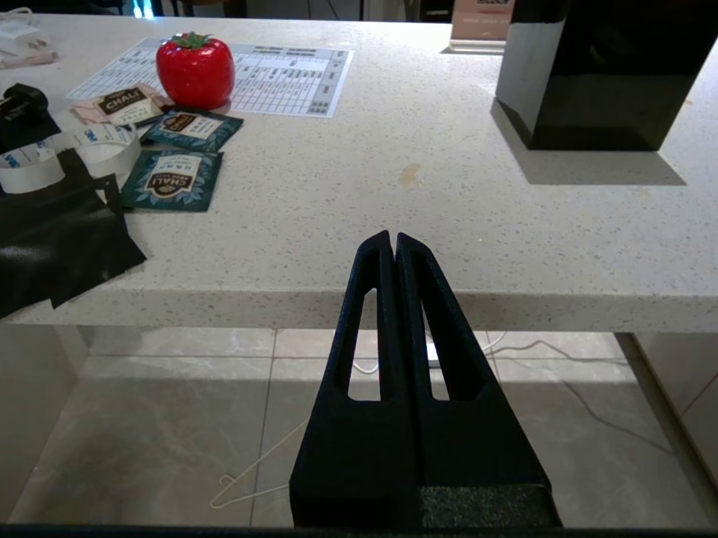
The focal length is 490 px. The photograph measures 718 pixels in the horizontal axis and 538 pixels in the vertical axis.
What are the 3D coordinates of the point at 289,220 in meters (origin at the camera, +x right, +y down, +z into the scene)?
(-0.052, -0.037, 0.372)

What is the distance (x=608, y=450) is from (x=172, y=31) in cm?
132.5

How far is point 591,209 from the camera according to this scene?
0.40 m

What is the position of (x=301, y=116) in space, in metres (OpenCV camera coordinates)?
(-0.061, -0.161, 0.515)

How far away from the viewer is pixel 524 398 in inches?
52.48

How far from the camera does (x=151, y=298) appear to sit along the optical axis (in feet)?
1.04

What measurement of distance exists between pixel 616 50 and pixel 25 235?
0.48 meters

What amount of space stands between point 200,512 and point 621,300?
111.3 centimetres

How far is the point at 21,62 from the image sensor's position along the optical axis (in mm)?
586

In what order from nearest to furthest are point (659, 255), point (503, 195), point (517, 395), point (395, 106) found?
1. point (659, 255)
2. point (503, 195)
3. point (395, 106)
4. point (517, 395)

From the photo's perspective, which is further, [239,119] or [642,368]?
[642,368]

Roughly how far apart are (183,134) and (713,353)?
47.09 inches

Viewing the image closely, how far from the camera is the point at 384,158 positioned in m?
0.45

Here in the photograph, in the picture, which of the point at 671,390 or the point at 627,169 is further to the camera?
the point at 671,390

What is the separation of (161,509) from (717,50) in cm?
138.3

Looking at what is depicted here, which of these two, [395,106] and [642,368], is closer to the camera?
[395,106]

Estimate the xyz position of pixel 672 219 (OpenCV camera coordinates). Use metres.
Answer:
(0.255, -0.040, 0.397)

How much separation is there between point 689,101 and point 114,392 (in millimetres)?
1424

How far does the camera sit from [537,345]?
1.45m

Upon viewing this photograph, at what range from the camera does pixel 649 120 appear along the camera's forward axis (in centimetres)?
45.6

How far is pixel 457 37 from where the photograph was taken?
68.6 centimetres

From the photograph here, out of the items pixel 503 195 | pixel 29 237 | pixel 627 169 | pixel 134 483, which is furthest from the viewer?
pixel 134 483

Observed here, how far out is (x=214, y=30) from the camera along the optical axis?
2.339 feet
